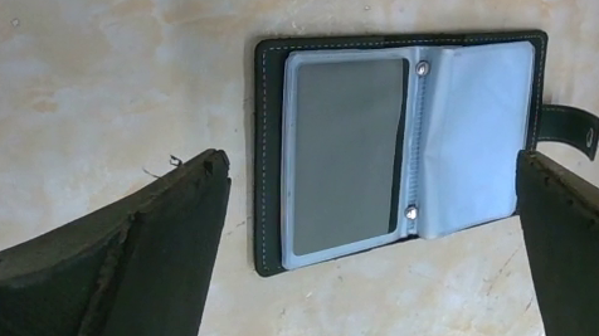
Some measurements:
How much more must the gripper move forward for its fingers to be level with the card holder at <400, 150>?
Approx. 2.4 in.
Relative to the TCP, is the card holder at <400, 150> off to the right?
Yes.
